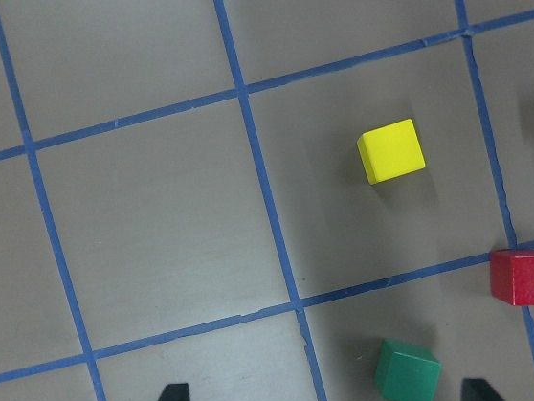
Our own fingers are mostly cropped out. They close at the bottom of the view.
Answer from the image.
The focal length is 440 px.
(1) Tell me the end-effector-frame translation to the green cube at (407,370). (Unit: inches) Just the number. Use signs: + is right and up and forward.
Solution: 4.0, -4.3, 10.4
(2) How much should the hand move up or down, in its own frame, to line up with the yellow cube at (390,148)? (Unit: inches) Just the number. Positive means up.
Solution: 4.2
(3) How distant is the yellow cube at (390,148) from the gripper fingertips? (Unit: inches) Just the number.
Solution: 12.2
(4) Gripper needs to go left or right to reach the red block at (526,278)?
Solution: right
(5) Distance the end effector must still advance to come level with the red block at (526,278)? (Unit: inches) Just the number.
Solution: 10.6
